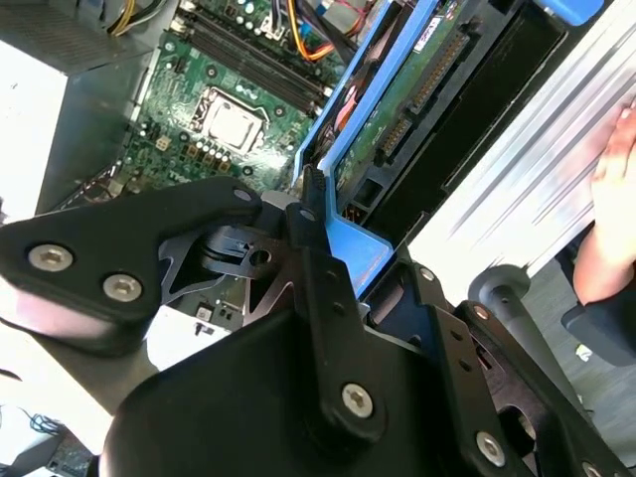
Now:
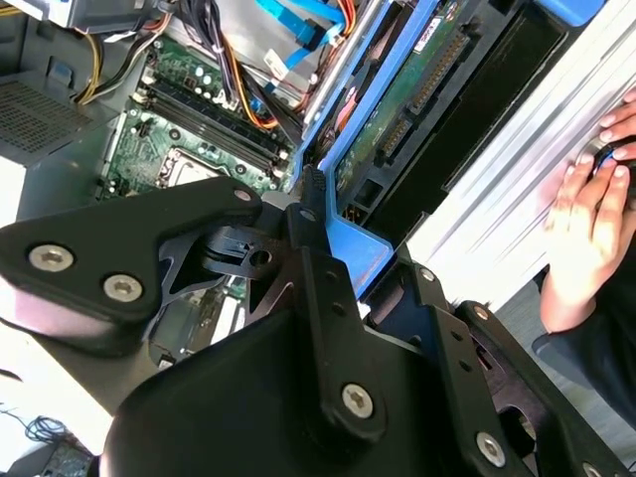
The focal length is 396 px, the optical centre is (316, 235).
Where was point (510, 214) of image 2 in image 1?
[557, 165]
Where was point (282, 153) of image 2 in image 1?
[327, 90]
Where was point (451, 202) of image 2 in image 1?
[496, 151]
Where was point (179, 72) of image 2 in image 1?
[219, 0]
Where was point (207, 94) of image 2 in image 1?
[249, 24]
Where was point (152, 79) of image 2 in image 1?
[192, 5]
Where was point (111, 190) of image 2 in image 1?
[142, 134]
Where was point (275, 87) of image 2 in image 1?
[326, 10]
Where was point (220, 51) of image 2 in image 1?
out of view
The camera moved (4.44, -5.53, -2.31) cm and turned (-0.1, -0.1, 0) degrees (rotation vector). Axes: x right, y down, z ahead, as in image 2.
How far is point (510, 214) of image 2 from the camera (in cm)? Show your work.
Match in image 1: (557, 165)
Lens distortion: small
Corrected for the turn = (557, 165) rotated by (0.1, 0.1, 0) degrees = (558, 164)
Parallax in y = 164 - 214 = -50 px
Pixels from centre = 164 - 235 = -71 px
Depth = (focal length × move down - pixels from centre × move ahead) / parallax = (396 × (-5.53) - (-71) × (-2.31)) / (-50) = (-2189.88 - 164.01) / (-50) = -2353.89 / (-50) = 47.1 cm
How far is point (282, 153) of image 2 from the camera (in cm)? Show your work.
Match in image 1: (327, 90)
Lens distortion: small
Corrected for the turn = (327, 90) rotated by (0.1, 0.1, 0) degrees = (328, 89)
Parallax in y = 89 - 153 = -64 px
Pixels from centre = 89 - 235 = -146 px
Depth = (focal length × move down - pixels from centre × move ahead) / parallax = (396 × (-5.53) - (-146) × (-2.31)) / (-64) = (-2189.88 - 337.26) / (-64) = -2527.14 / (-64) = 39.5 cm
